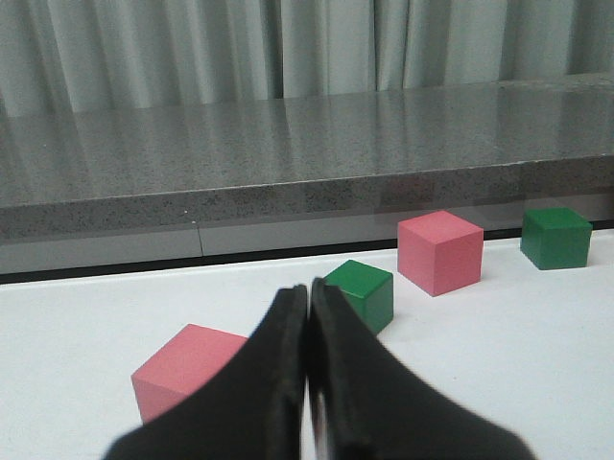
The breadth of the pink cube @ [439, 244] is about 8.3 cm.
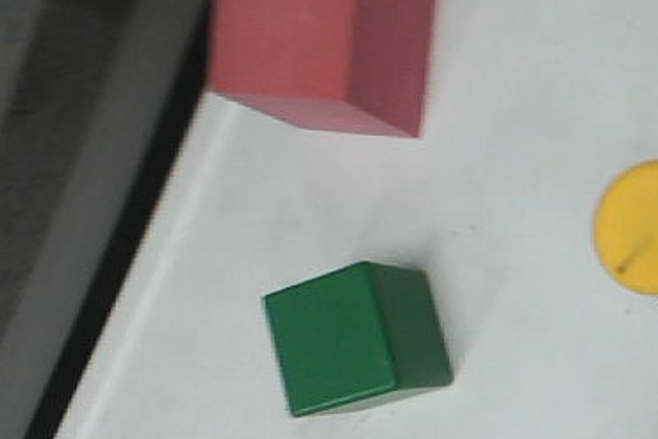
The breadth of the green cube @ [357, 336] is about 6.3 cm.
